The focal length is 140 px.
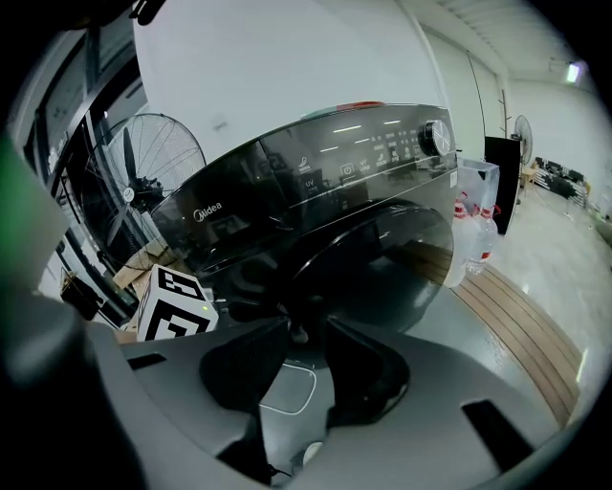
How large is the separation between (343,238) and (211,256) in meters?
0.193

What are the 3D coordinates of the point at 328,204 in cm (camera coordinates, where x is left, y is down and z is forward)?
(-2.7, -5.3, 18.1)

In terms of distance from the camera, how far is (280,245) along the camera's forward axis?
19.8cm

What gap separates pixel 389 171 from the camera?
0.175m

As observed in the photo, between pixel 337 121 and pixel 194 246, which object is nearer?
pixel 337 121

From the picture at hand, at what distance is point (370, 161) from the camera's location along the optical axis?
164mm

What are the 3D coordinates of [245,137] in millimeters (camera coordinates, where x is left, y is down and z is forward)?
(344, -600, 653)

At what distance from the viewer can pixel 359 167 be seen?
165 millimetres

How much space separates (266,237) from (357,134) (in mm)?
176

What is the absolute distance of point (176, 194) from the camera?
0.141 metres

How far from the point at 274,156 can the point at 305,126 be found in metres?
0.049

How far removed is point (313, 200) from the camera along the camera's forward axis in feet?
0.575

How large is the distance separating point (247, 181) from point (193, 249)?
0.131 meters

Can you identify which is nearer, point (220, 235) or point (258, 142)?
point (258, 142)

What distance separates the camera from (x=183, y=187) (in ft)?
0.458

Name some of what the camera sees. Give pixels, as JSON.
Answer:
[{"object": "fan", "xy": [143, 163]}]

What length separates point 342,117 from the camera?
134 millimetres

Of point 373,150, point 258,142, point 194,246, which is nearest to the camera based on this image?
point 258,142
